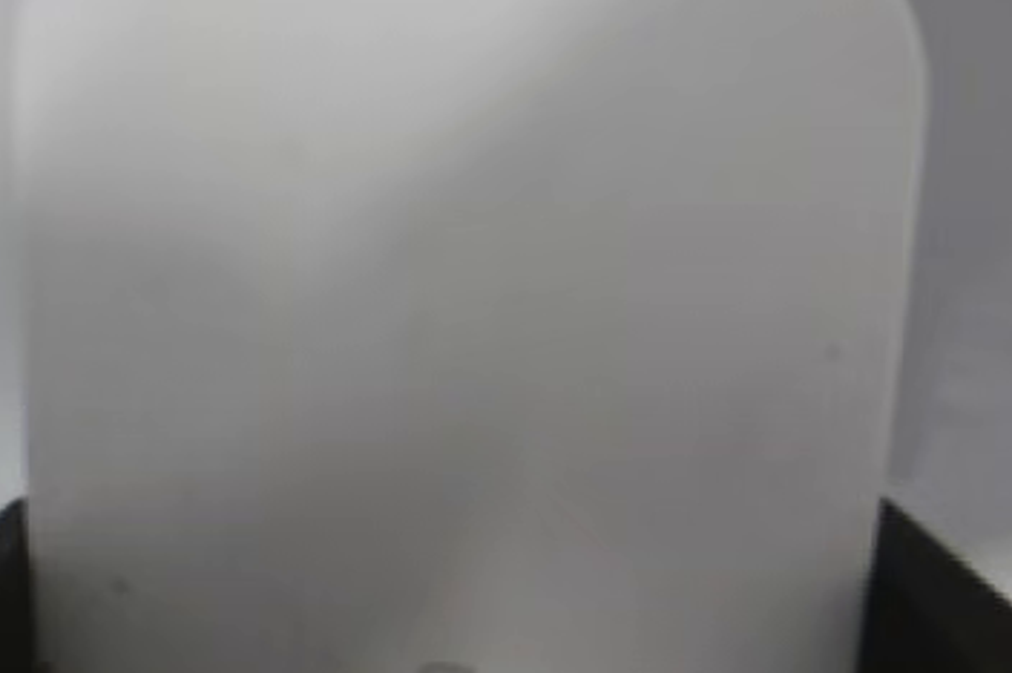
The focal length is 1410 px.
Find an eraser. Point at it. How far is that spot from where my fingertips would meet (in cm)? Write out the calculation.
Where the fingertips would meet: pixel (435, 583), depth ~ 12.1 cm
Eraser: pixel (461, 369), depth ~ 9.8 cm
Ahead = object depth - fingertip depth = 9.8 - 12.1 = -2.3 cm
Right of the fingertips ~ 0.2 cm
Down from the fingertips ~ -2.0 cm
Distance = sqrt(ahead**2 + right**2 + down**2) = sqrt((-2.3)**2 + 0.2**2 + (-2.0)**2) = 3.1 cm
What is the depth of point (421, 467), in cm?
10.0
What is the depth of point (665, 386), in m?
0.097
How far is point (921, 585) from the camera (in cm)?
10.0
